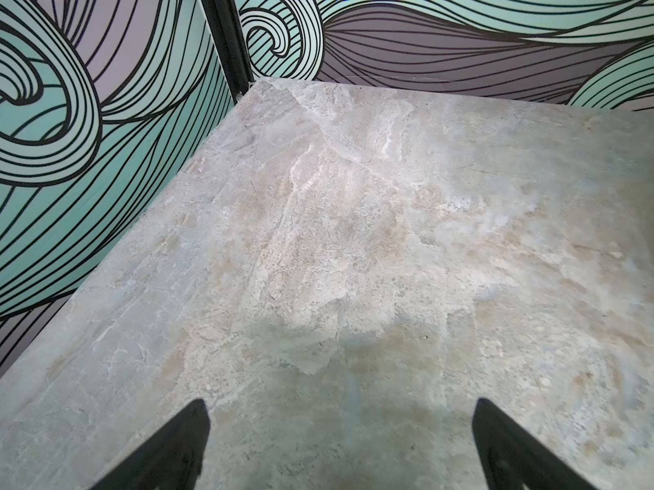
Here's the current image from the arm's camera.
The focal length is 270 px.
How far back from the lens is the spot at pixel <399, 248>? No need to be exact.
That's 22 cm.

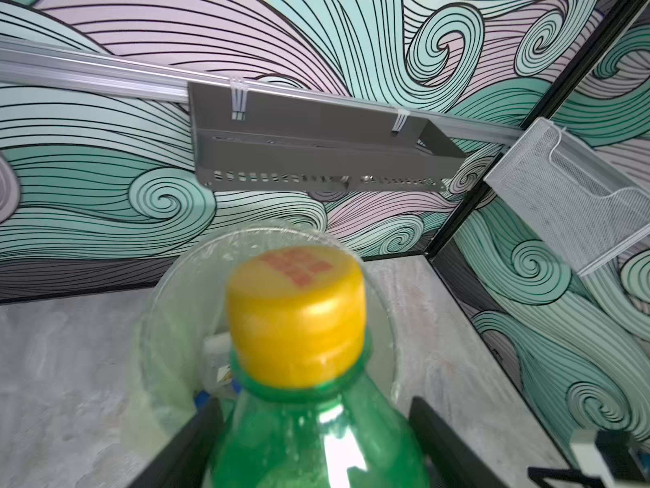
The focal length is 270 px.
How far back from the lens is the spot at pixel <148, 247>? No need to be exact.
That's 53 cm.

